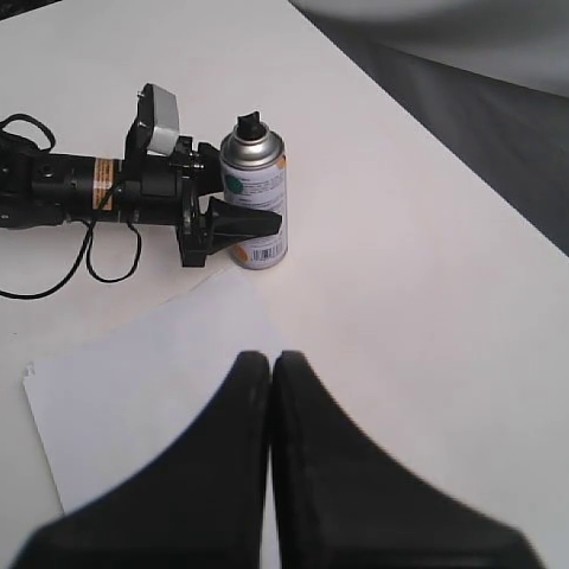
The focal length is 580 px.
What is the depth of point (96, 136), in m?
0.732
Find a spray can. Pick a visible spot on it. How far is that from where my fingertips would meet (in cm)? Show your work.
Where the fingertips would meet: pixel (269, 426), depth ~ 12.0 cm
Spray can: pixel (254, 162), depth ~ 48.1 cm
Ahead = object depth - fingertip depth = 48.1 - 12.0 = 36.1 cm
Right of the fingertips ~ -0.8 cm
Down from the fingertips ~ -11.6 cm
Total distance = sqrt(ahead**2 + right**2 + down**2) = sqrt(36.1**2 + (-0.8)**2 + (-11.6)**2) = 37.9 cm
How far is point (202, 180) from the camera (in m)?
0.525
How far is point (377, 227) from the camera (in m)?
0.612
